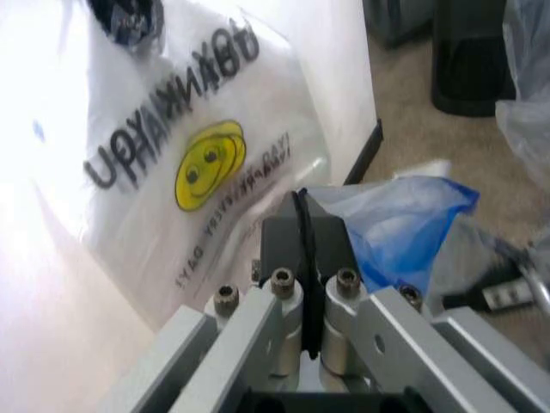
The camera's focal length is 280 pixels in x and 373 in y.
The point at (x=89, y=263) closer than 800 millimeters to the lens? Yes.
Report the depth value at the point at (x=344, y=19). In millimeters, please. About 612 millimeters.
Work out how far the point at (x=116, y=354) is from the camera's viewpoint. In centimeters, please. About 37.8 centimeters.
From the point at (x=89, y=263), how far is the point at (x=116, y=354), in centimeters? About 10.8 centimeters.
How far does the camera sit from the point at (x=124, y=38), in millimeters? About 296 millimeters.
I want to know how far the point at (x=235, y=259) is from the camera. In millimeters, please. About 441 millimeters.
